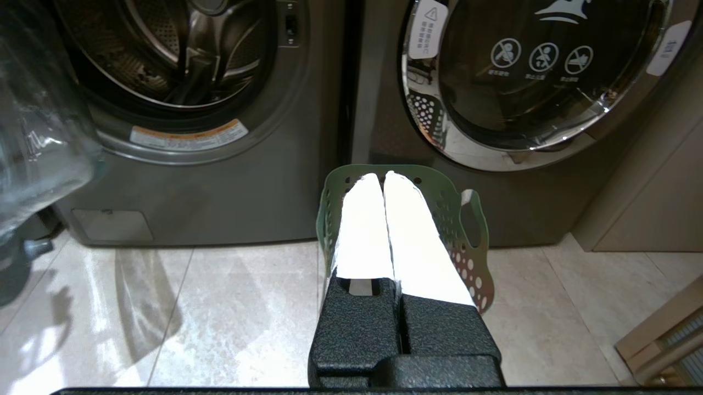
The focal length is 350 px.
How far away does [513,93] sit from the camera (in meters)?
0.72

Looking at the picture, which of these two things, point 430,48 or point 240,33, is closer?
point 430,48

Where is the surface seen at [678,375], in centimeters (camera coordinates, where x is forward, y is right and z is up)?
(69.2, 64.0, -35.1)

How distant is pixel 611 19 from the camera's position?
25.27 inches

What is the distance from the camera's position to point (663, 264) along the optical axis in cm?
107.2

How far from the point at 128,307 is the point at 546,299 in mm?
1046

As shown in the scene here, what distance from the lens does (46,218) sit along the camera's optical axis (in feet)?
2.99

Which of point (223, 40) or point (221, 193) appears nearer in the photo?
point (221, 193)

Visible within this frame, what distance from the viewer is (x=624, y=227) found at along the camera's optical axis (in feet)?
3.31

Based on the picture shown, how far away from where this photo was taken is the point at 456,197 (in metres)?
0.73

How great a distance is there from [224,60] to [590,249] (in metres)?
1.28

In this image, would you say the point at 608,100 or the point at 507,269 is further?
the point at 507,269

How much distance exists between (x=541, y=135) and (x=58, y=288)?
1177 mm

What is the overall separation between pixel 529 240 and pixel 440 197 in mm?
414

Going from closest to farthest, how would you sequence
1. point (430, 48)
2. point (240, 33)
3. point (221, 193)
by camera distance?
point (430, 48), point (221, 193), point (240, 33)

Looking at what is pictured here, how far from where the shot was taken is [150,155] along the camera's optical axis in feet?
2.50

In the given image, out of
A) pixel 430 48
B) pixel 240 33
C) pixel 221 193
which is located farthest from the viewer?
pixel 240 33

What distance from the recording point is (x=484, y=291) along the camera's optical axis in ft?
1.98

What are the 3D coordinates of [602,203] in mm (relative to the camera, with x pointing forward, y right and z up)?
(982, 697, -17)

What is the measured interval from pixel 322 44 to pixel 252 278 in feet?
1.92

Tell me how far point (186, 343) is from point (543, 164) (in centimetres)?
89.6

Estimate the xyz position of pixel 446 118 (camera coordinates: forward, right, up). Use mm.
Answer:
(735, 195, 162)

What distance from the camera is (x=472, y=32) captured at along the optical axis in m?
0.63
